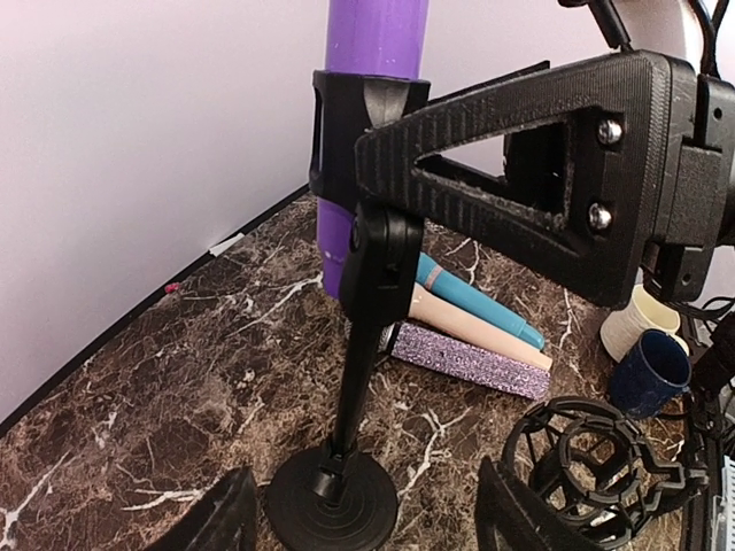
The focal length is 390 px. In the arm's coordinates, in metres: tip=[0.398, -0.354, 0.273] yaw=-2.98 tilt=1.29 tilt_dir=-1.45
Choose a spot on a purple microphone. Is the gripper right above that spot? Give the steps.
Purple microphone: at (376, 35)
Spot straight below the gripper: below the image
Error right in the image ~ -0.007 m
Error up in the image ~ 0.081 m
Image right, in the arm's axes = (cos(yaw), sin(yaw)) = (cos(-2.98), sin(-2.98)) = (-0.987, -0.161)
Image up, in the arm's axes = (-sin(yaw), cos(yaw)) = (0.161, -0.987)
Move = error right * image right + error up * image up = -0.007 * (-0.987, -0.161) + 0.081 * (0.161, -0.987) = (0.020, -0.079) m
Target = tip + move = (0.398, -0.354) + (0.020, -0.079) = (0.418, -0.433) m
Distance to move = sqrt(0.020**2 + (-0.079)**2) = 0.081 m
Lined up (within 0.02 m)? 0.081 >= 0.02, so no
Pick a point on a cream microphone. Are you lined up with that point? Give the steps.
Cream microphone: at (440, 315)
Spot straight below the gripper: below the image
Error right in the image ~ 0.117 m
Error up in the image ~ 0.285 m
Image right, in the arm's axes = (cos(yaw), sin(yaw)) = (cos(-2.98), sin(-2.98)) = (-0.987, -0.161)
Image up, in the arm's axes = (-sin(yaw), cos(yaw)) = (0.161, -0.987)
Move = error right * image right + error up * image up = 0.117 * (-0.987, -0.161) + 0.285 * (0.161, -0.987) = (-0.070, -0.300) m
Target = tip + move = (0.398, -0.354) + (-0.070, -0.300) = (0.328, -0.654) m
Distance to move = sqrt((-0.070)**2 + (-0.300)**2) = 0.308 m
Lined up (within 0.02 m)? 0.308 >= 0.02, so no
